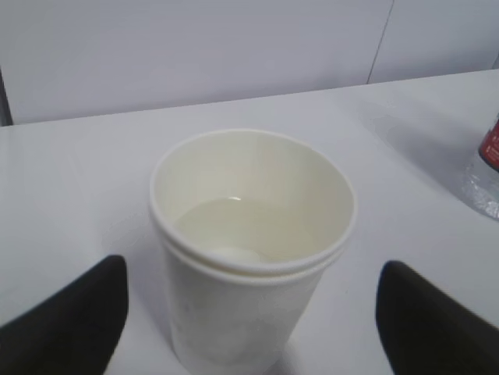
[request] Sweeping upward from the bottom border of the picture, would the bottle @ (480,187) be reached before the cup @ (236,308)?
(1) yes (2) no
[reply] 2
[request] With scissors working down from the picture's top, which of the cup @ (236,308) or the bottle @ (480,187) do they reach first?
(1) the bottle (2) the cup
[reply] 1
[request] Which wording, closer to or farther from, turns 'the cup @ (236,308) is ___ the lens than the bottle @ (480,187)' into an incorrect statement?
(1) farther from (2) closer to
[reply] 1
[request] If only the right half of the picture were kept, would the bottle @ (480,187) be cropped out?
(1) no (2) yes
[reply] 1
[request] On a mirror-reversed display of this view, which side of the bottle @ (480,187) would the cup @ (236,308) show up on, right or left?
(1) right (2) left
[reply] 1
